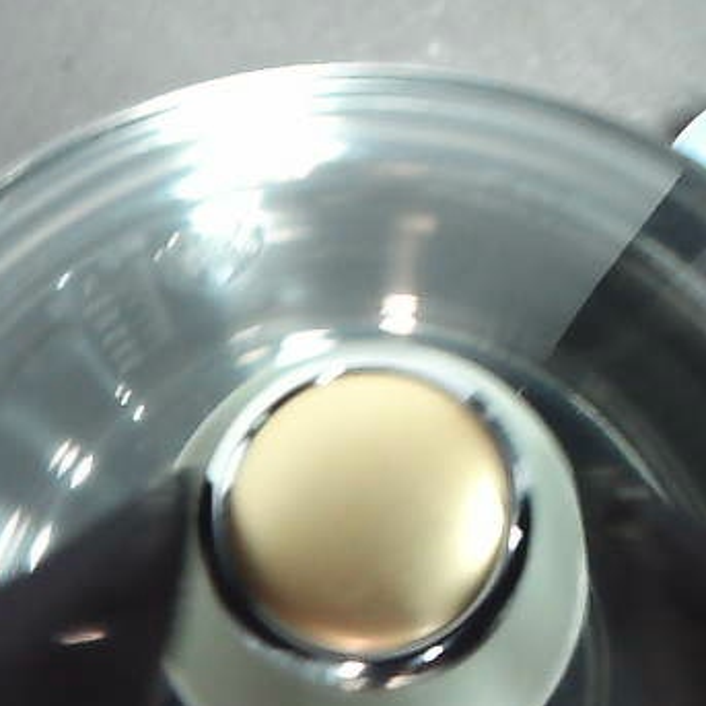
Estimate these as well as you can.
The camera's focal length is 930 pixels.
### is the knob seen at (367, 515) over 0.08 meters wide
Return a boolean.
False

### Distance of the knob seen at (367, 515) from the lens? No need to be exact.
12 centimeters.

